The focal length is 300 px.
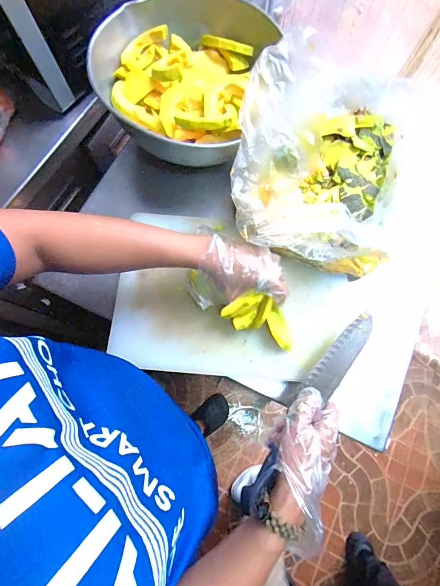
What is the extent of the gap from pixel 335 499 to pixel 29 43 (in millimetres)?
1523

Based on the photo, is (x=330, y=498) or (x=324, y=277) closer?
(x=324, y=277)

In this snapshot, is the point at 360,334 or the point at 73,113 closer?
the point at 360,334

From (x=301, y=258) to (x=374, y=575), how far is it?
1.188 meters

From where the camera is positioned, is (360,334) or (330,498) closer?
(360,334)

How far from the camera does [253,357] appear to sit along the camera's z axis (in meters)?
0.456

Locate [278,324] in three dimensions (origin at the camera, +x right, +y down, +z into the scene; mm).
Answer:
(88, 47, 451)

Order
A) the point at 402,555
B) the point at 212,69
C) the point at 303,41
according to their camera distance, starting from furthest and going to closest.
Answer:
the point at 402,555
the point at 212,69
the point at 303,41

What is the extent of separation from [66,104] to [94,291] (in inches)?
14.66

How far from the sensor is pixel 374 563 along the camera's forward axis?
1028 millimetres

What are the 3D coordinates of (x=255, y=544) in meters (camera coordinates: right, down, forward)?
(0.034, 0.244, 0.295)

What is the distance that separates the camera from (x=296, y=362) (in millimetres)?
449

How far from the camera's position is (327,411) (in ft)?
1.199

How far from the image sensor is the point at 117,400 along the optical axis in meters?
0.375

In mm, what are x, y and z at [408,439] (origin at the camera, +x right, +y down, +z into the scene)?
(727, 566, 1173)

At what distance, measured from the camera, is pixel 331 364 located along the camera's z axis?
0.412 meters

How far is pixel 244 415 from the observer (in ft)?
3.938

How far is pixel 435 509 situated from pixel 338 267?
1195mm

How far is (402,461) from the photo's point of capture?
3.810 ft

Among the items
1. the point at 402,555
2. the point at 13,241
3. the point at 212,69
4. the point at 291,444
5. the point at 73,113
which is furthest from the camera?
the point at 402,555

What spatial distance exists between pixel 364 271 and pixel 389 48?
36.5 cm

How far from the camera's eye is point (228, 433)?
3.903 ft

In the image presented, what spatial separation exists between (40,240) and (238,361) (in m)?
0.300
